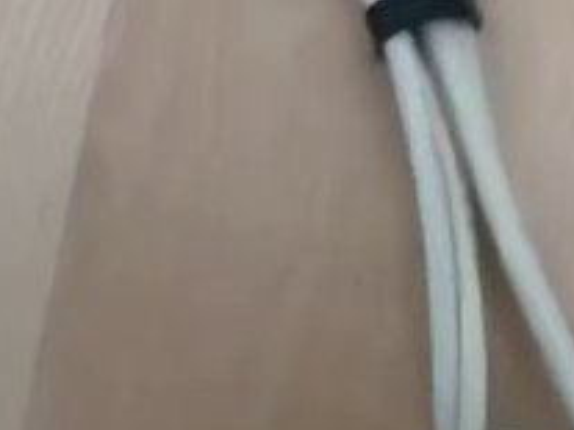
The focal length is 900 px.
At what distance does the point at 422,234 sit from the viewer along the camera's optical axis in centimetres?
10.0

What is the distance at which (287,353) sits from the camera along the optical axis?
108mm

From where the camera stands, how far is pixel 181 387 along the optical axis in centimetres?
10.9

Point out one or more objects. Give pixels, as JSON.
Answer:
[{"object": "cream USB cable", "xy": [456, 237]}]

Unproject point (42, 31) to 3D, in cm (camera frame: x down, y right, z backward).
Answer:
(-2.2, -3.0, -11.7)

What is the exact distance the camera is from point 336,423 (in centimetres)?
10.5

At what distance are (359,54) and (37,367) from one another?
0.180 ft

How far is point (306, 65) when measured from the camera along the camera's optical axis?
110 mm

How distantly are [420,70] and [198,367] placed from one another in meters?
0.044

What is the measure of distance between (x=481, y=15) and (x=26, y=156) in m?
0.058

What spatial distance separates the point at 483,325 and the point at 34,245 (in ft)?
0.184

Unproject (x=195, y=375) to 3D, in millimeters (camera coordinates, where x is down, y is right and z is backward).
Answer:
(20, -11, -109)

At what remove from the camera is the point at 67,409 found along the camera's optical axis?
11.1cm

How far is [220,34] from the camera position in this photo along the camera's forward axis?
11.3 centimetres

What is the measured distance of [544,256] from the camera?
106mm
